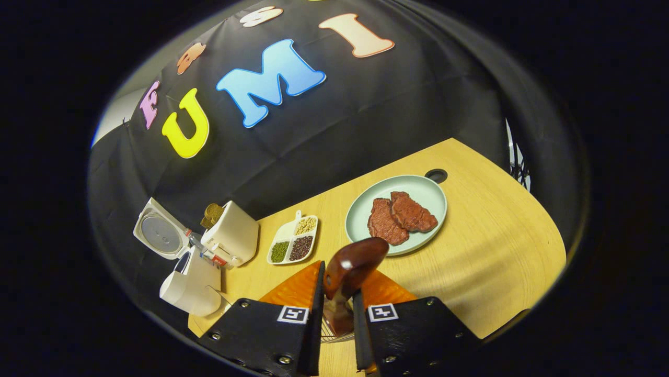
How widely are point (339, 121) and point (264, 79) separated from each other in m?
0.320

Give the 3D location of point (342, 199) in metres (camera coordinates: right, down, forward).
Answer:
(0.017, 0.025, 0.457)

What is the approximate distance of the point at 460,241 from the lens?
7.69 inches

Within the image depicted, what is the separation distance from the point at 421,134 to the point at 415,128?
1.32 inches

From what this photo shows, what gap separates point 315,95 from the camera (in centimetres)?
44.8

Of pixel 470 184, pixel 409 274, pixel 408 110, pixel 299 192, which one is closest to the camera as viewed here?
pixel 409 274

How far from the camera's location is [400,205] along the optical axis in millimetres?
289

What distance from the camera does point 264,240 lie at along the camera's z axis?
1.649 ft

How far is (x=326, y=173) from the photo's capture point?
0.609m

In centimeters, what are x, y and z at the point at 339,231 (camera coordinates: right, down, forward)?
(0.9, 9.9, 36.4)

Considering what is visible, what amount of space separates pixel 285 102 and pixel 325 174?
326 millimetres

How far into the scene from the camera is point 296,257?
13.76 inches

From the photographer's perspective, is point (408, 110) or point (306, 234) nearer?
point (306, 234)

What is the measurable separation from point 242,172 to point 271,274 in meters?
0.471

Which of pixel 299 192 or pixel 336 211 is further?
pixel 299 192

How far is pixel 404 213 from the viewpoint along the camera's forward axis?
0.269 m

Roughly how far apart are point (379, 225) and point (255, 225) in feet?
1.555

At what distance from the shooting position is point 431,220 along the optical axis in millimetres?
236

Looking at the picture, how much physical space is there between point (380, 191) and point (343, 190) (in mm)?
143

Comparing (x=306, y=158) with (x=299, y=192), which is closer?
(x=306, y=158)

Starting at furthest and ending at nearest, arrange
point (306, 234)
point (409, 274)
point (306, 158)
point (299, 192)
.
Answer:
1. point (299, 192)
2. point (306, 158)
3. point (306, 234)
4. point (409, 274)

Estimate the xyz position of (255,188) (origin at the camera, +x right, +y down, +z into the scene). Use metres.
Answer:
(-0.338, -0.016, 0.652)

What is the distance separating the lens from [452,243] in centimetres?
20.2
